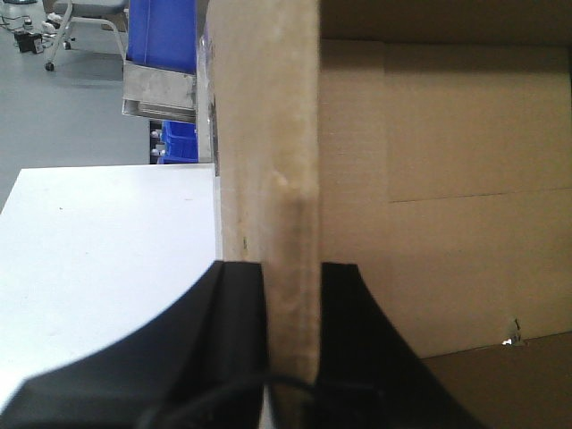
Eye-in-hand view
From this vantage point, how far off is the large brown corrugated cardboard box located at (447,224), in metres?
0.366 meters.
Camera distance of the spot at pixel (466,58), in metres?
0.369 meters.
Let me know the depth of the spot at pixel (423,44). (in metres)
0.359 meters.
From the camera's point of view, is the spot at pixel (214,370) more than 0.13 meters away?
No.
